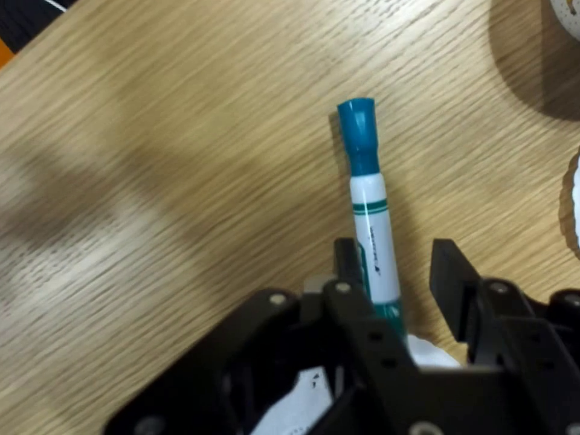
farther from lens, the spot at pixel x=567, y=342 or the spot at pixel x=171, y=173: The spot at pixel x=171, y=173.
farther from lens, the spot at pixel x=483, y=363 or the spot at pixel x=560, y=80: The spot at pixel x=560, y=80.
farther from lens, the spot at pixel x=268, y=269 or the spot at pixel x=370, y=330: The spot at pixel x=268, y=269.
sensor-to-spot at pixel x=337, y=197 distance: 23.2 centimeters.
